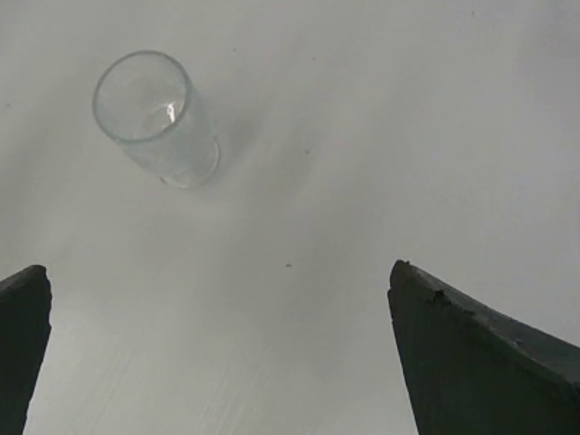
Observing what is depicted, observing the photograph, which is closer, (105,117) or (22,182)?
(105,117)

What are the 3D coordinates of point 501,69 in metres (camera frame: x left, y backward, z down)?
(-0.167, -0.461, -0.118)

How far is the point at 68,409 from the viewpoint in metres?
0.420

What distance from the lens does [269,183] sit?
45.3 cm

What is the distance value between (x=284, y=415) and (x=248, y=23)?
0.326 metres

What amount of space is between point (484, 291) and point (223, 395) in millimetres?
202

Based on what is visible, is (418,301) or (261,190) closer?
(418,301)

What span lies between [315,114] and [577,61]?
207 millimetres

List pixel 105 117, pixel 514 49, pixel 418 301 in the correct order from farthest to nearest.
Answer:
pixel 514 49, pixel 105 117, pixel 418 301

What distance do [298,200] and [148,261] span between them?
12.9cm

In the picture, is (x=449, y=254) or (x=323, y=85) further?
(x=323, y=85)

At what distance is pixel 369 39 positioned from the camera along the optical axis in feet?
1.571

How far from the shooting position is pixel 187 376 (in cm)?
41.9

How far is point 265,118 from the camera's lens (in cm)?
46.9

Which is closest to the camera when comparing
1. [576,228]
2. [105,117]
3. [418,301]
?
[418,301]

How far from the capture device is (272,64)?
0.481m

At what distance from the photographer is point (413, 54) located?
18.55 inches

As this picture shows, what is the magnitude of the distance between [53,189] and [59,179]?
0.033 ft

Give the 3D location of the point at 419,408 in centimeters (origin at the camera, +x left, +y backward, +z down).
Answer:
(-2.9, -13.2, 4.3)

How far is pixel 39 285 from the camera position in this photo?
0.132m

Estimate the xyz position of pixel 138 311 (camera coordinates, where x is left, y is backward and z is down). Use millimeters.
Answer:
(119, -435, 74)

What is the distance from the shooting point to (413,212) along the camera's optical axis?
43.7 cm

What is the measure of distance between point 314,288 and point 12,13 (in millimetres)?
397
